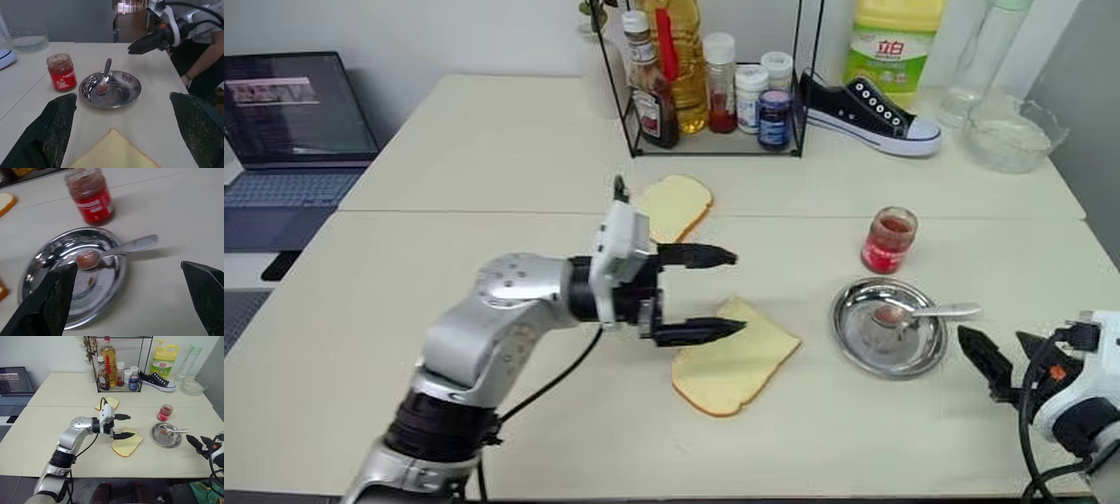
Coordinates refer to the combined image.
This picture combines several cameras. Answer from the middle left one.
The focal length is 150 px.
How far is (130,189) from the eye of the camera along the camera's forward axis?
0.983 ft

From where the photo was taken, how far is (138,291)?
169mm

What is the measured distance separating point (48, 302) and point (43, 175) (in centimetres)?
51.0

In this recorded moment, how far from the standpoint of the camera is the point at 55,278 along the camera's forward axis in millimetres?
72

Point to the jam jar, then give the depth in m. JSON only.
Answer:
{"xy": [89, 194], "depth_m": 0.214}

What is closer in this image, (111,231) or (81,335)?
(81,335)

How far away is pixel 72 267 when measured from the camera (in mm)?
93

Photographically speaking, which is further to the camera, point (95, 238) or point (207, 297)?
point (95, 238)

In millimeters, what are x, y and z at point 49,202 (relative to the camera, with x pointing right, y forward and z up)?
(-146, 360, 115)

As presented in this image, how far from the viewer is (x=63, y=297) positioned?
7.6 centimetres

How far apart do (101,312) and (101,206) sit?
15.2cm

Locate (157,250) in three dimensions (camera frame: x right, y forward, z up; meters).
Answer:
(0.057, 0.195, 0.002)

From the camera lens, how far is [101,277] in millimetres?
189

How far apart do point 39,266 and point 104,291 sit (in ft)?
0.361

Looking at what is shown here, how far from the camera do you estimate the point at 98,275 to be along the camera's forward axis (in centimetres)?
19.2

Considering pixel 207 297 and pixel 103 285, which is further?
pixel 103 285

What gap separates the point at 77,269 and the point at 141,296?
90 mm

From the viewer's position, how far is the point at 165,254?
0.187 meters

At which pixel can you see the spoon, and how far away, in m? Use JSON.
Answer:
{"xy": [116, 250], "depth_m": 0.186}
